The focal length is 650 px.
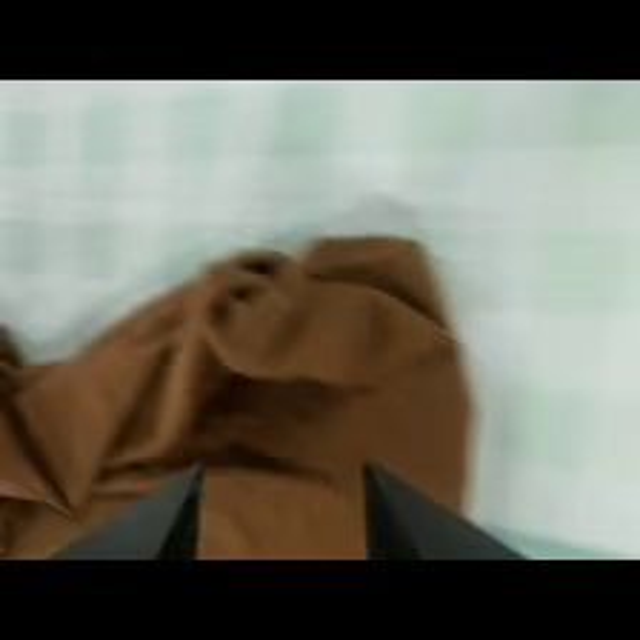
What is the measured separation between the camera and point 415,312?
13.04 inches

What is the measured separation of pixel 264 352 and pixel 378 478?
0.17m

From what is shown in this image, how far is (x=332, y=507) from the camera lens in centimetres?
36.0

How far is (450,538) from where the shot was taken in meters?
0.14

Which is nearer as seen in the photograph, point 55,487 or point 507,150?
point 507,150

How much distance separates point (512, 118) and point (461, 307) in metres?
0.09

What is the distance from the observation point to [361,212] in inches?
14.22

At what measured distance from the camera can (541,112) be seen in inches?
12.02

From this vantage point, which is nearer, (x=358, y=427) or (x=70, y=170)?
(x=358, y=427)

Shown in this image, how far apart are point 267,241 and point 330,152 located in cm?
6.4

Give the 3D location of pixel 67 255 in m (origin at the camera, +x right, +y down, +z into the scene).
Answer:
(-0.157, -0.075, 0.489)

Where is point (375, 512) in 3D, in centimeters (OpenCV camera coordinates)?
(2.7, 4.3, 17.9)

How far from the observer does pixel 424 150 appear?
1.107ft

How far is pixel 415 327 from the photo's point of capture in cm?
33.1

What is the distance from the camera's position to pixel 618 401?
12.13 inches

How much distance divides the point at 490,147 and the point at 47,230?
12.95 inches

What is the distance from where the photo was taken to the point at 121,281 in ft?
1.52

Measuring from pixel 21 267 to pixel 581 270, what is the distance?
0.40 metres

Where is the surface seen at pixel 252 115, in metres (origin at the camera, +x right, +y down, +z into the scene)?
(-0.015, -0.142, 0.389)

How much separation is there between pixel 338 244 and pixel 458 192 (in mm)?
67
